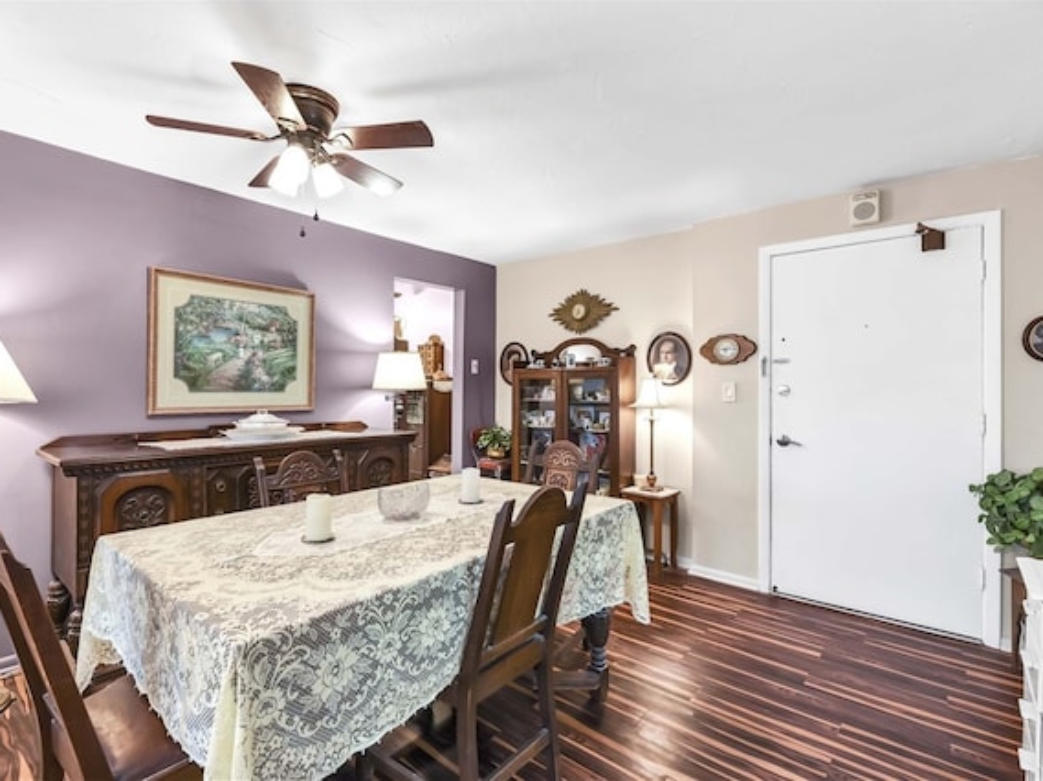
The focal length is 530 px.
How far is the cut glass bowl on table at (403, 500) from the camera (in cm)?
182.6
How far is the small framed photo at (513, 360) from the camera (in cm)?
477.0
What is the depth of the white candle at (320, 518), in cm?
156.9
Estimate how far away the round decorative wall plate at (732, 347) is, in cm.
344.1
